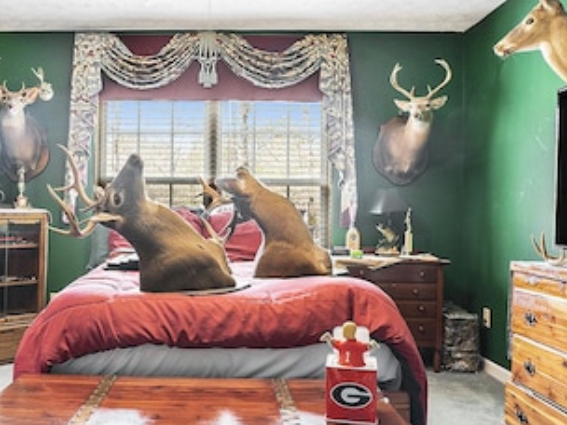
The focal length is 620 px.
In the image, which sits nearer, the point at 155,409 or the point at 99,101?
the point at 155,409

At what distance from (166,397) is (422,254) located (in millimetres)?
3443

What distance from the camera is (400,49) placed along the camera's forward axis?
5308mm

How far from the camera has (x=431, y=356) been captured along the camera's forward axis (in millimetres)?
4730

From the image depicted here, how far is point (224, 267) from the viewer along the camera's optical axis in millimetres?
2728

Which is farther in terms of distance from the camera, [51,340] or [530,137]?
[530,137]

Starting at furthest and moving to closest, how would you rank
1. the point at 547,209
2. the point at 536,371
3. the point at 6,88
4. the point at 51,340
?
the point at 6,88 > the point at 547,209 > the point at 536,371 > the point at 51,340

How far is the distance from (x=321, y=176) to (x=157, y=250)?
2.87 meters

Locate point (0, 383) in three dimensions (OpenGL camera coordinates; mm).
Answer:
(-1841, -1112, -3855)

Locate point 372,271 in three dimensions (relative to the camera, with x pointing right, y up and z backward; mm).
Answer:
(640, -437, -4698)

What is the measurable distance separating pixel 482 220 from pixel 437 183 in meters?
0.56

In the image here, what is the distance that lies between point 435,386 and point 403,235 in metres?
1.35

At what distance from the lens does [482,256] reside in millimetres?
4943

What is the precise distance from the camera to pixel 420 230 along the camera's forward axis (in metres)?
5.35

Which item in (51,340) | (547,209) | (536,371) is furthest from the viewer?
(547,209)

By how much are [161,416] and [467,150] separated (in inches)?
161

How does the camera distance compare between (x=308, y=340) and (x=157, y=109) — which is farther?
(x=157, y=109)

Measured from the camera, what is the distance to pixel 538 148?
4.08 meters

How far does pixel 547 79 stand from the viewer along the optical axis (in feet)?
12.9

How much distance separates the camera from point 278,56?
5165mm

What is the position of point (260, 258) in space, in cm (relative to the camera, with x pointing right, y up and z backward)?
(-13, -23, -314)

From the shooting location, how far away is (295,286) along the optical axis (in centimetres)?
271

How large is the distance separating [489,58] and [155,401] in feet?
12.8
